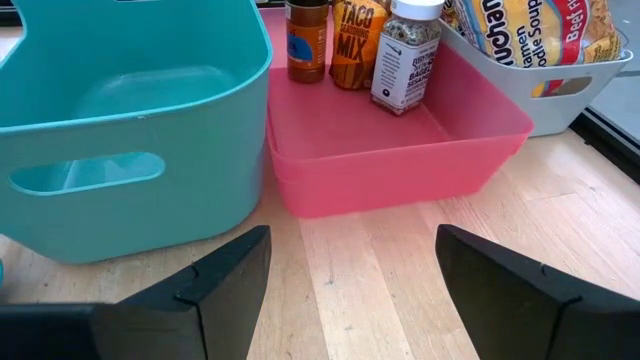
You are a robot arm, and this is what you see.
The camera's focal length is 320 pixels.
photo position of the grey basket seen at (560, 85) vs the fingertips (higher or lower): Higher.
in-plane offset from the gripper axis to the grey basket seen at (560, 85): 0.192 m to the right and 0.037 m up.
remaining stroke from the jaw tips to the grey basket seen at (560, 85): 0.187 m.
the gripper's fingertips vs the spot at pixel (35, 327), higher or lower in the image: Higher.
